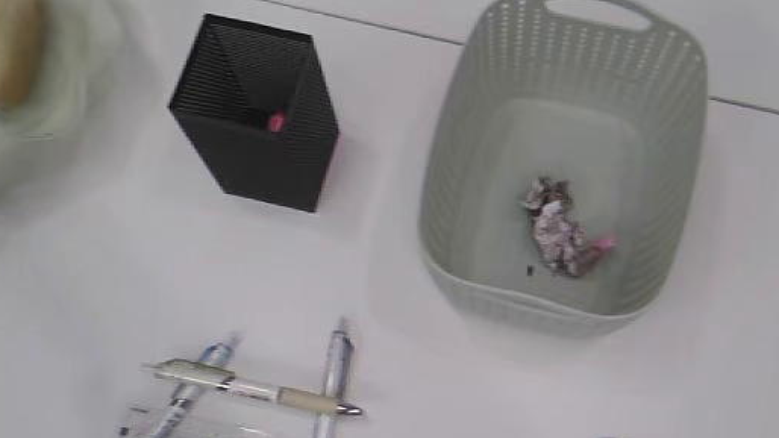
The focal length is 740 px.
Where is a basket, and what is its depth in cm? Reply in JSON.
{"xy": [569, 155], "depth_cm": 54.9}
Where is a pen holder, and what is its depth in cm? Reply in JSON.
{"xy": [259, 109], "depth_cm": 55.2}
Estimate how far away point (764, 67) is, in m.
0.566
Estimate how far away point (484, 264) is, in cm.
52.5
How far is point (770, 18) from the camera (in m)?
0.578
